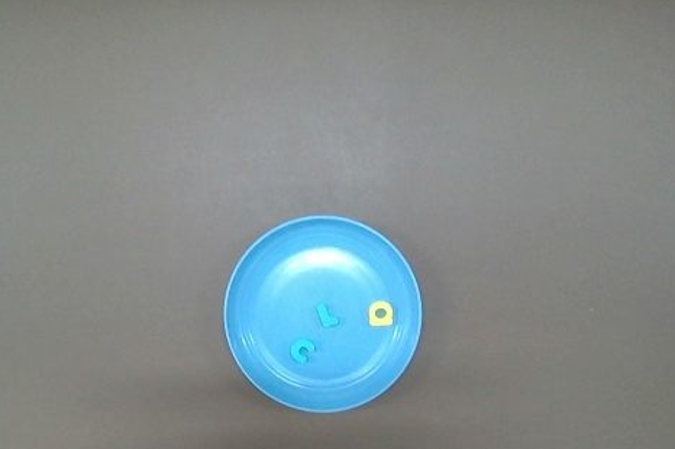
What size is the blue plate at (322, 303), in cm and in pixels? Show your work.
Physical size: about 19.6 cm
Opposite edges: (223, 314), (420, 314)
Apparent size = 420 - 223 = 197 px
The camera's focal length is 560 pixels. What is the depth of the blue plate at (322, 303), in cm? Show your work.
Depth = focal length * physical size / apparent size = 560 * 19.6 / 197 = 55.7 cm
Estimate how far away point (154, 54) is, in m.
0.565
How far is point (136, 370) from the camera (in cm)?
59.7
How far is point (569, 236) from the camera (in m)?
0.567
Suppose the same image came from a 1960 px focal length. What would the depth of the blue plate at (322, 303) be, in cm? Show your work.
Depth = focal length * physical size / apparent size = 1960 * 19.6 / 197 = 195.0 cm
